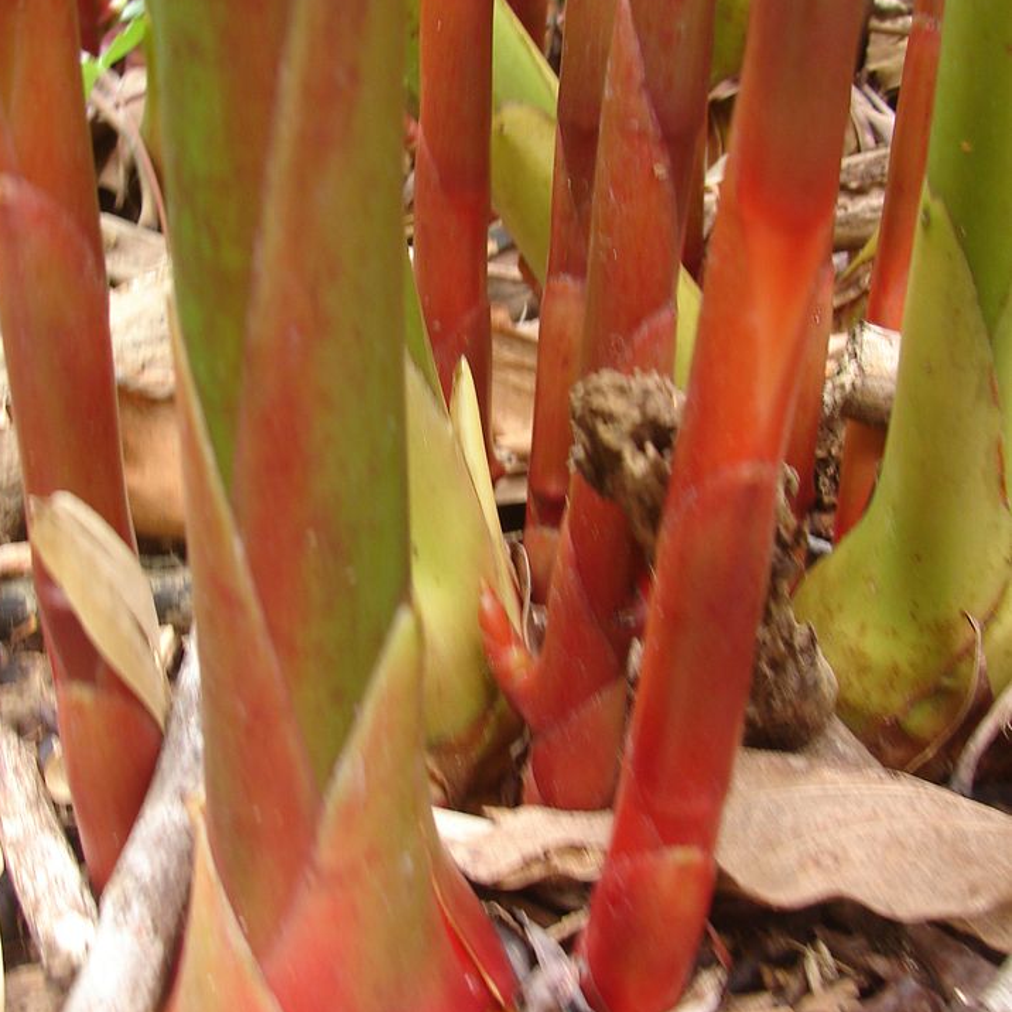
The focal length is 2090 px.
**Question:** Guess the length of the dried plant debris at (642, 488).
**Answer:** Measured end to end, the dried plant debris at (642, 488) is approximately 3.7 in.

